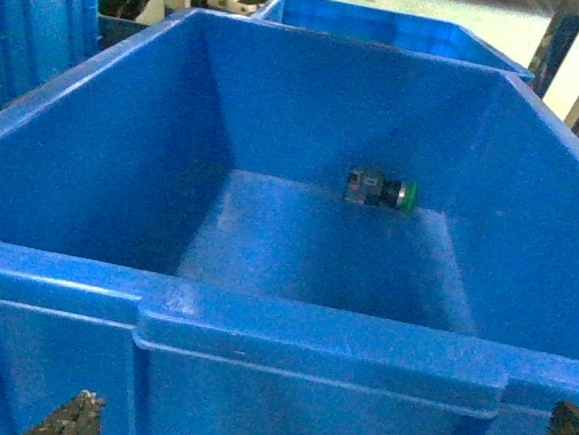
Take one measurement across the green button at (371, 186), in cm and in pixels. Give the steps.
Physical size ≈ 7.7 cm
Edge pixels: (347, 183), (415, 194)
Size in pixels = √((415 - 347)² + (194 - 183)²) = 69 px
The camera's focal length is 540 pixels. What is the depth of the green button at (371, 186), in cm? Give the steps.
Depth = focal length · physical size / size in pixels = 540 · 7.7 / 69 = 60.3 cm
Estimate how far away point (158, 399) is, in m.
0.214
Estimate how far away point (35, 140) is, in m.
0.282
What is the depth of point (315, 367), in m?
0.170
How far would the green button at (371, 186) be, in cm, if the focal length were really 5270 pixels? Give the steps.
Depth = focal length · physical size / size in pixels = 5270 · 7.7 / 69 = 588.1 cm
